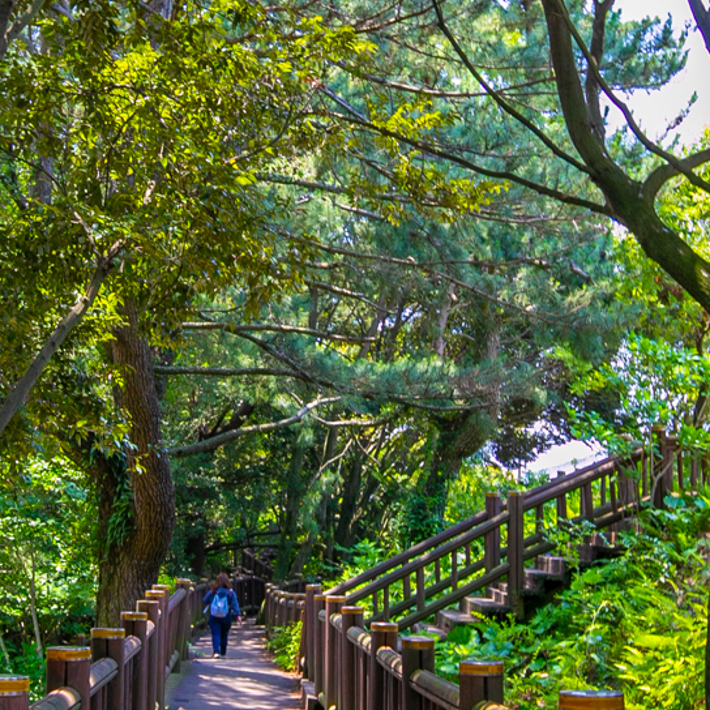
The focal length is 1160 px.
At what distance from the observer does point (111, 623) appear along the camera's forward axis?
14405 millimetres

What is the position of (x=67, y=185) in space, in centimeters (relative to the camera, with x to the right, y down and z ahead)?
(-212, -125, 840)

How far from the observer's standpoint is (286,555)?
30152 millimetres

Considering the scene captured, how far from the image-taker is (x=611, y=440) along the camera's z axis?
1230 centimetres

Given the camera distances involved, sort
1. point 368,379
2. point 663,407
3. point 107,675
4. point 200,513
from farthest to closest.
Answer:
point 200,513
point 368,379
point 663,407
point 107,675

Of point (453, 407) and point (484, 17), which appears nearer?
point (484, 17)

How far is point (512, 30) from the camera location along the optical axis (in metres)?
14.4

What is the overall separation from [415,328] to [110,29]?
18.1 m

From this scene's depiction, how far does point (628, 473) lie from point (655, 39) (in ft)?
24.6

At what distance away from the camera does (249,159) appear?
828 cm

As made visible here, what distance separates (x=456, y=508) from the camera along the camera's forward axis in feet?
67.3

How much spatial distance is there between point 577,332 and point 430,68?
6.88 m

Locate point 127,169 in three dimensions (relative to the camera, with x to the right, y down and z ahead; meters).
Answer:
(-1.57, -1.28, 7.88)

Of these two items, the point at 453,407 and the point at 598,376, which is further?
the point at 453,407

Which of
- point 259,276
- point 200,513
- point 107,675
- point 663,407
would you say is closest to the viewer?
point 107,675

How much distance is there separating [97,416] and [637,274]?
8376mm

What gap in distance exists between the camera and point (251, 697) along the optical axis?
14.3 metres

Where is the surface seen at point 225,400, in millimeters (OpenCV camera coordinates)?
(-2685, 929, 23727)

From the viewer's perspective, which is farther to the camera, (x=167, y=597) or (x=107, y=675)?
(x=167, y=597)

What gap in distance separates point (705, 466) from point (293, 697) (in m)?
5.92

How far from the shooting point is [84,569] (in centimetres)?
1755

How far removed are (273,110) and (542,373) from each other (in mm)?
13575

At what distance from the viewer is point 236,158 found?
805cm
